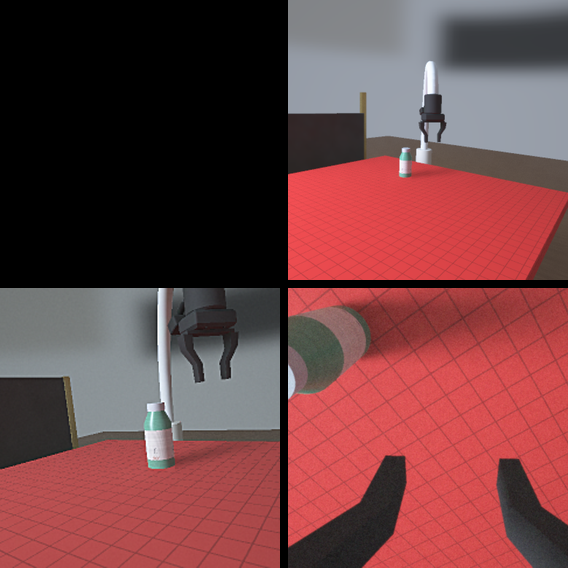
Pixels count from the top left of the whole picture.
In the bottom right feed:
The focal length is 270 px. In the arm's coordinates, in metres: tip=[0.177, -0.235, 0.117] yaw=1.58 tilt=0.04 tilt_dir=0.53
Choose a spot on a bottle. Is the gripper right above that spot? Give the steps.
Bottle: pixel (302, 354)
Spot straight below the gripper: (451, 374)
Offset right in the picture ≈ -0.080 m
Offset up in the picture ≈ 0.042 m
Picture right, in the arm's axes = (cos(yaw), sin(yaw)) = (cos(1.58), sin(1.58)) = (-0.009, 1.000)
Picture up, in the arm's axes = (-sin(yaw), cos(yaw)) = (-1.000, -0.009)
Move = offset right * picture right + offset up * picture up = -0.080 * (-0.009, 1.000) + 0.042 * (-1.000, -0.009) = (-0.041, -0.080) m
Target = tip + move = (0.177, -0.235) + (-0.041, -0.080) = (0.136, -0.315) m
Distance to move = sqrt((-0.041)^2 + (-0.080)^2) = 0.090 m
Lined up (within 0.02 m)? 0.090 >= 0.02, so no
